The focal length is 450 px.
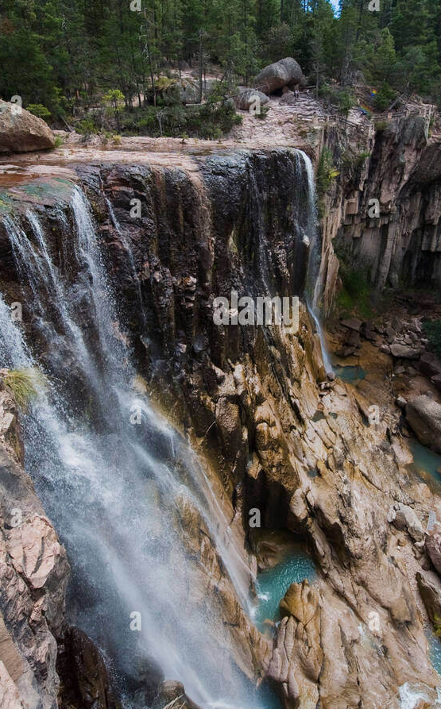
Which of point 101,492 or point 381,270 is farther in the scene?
point 381,270

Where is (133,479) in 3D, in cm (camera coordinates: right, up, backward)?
(-176, -259, -940)

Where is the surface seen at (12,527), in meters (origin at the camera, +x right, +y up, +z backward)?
(-2.24, -1.88, -5.05)

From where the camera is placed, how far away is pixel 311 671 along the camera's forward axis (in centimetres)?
971

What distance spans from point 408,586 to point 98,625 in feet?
29.3

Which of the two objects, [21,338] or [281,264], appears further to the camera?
[281,264]

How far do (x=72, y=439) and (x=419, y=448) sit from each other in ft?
50.2

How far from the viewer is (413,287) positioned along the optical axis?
3094cm

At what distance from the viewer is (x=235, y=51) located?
26589 millimetres

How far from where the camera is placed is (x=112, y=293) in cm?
1023

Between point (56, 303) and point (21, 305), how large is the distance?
73 cm

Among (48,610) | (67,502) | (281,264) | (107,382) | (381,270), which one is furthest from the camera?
(381,270)

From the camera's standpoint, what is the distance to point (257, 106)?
967 inches

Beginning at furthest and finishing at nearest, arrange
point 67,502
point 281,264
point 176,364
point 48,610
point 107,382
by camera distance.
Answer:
point 281,264 > point 176,364 > point 107,382 > point 67,502 > point 48,610

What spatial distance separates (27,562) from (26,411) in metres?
3.00

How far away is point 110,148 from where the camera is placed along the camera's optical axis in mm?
15944

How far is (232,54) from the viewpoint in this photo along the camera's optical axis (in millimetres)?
26824

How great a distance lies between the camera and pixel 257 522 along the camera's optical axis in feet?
42.6

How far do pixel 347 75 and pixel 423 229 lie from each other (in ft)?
38.4

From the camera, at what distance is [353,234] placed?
26130mm

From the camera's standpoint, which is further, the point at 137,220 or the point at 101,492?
the point at 137,220

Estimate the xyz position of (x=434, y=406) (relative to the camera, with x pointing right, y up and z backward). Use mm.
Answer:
(9447, -2274, -18962)

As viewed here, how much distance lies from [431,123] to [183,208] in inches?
902
